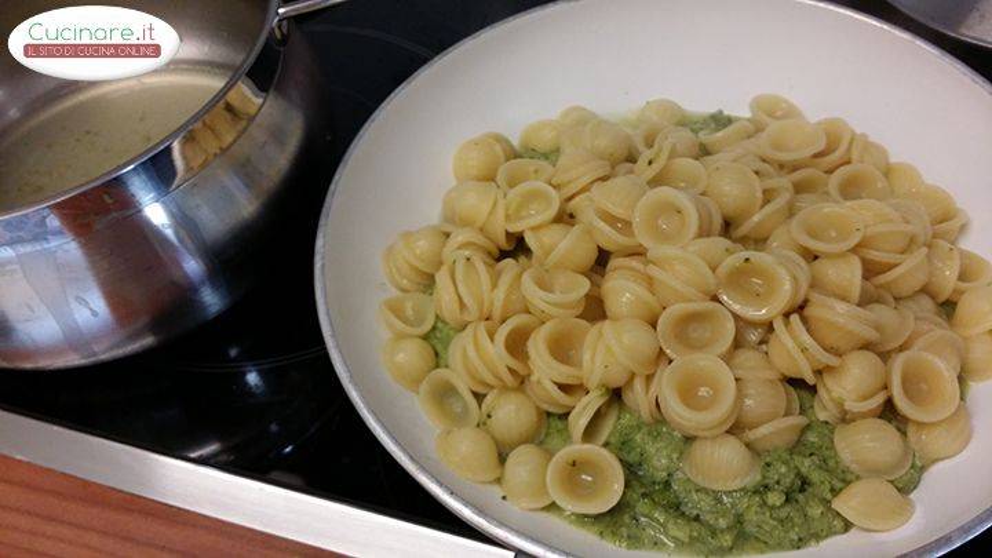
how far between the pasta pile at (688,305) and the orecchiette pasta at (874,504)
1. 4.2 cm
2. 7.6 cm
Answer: 2
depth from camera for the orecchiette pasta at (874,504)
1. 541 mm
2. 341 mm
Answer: 2
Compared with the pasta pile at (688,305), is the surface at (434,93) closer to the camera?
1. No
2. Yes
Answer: 1
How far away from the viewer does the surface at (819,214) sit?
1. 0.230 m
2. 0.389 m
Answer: 2
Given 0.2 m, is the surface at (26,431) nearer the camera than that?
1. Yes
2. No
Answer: 2
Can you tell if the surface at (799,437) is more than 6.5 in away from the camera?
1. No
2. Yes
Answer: 2
